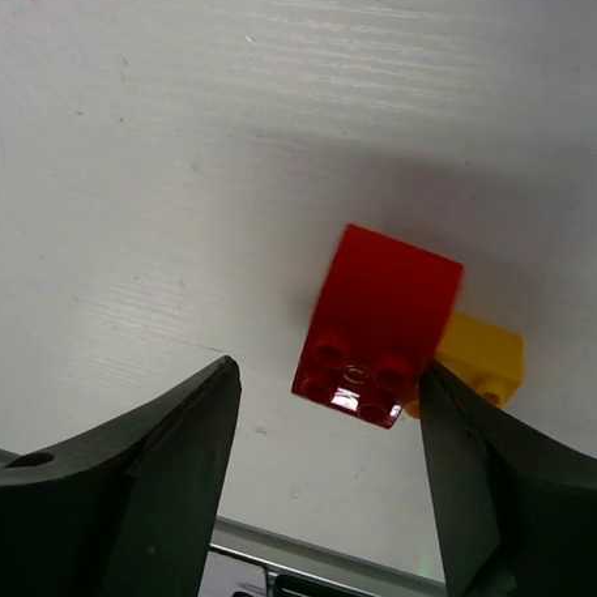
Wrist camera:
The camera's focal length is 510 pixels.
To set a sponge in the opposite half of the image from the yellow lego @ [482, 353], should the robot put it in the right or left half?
Left

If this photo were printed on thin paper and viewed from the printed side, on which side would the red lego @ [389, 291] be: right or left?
Right

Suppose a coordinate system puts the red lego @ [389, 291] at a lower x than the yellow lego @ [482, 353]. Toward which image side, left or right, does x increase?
Right

